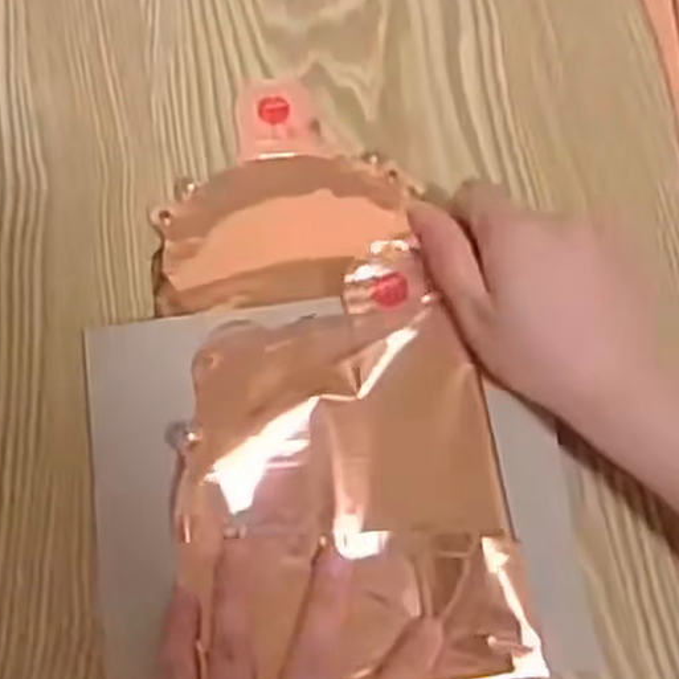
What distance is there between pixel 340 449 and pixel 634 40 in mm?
259

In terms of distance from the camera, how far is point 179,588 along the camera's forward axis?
1.355ft

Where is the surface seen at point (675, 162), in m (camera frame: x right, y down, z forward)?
(0.156, -0.083, 0.499)

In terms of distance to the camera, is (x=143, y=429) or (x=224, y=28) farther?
(x=224, y=28)

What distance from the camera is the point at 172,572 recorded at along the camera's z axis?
41.5 centimetres

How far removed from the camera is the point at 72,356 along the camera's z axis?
17.57 inches

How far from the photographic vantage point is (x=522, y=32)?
52.1cm

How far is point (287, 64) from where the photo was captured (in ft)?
1.655

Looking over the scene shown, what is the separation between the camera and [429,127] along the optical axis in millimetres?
498

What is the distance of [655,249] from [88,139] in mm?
266

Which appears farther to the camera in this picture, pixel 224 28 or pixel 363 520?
pixel 224 28

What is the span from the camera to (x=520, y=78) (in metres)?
0.512

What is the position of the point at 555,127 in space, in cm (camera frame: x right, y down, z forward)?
(10.2, -10.0, 50.3)

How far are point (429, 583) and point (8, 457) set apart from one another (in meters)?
0.181

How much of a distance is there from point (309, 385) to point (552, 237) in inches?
4.49

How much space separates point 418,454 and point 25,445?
16.4 centimetres

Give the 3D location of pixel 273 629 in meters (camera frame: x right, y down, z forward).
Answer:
(-0.026, 0.114, 0.406)

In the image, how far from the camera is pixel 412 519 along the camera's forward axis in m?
0.421

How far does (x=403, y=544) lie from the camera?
419mm

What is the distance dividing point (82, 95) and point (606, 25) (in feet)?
0.851
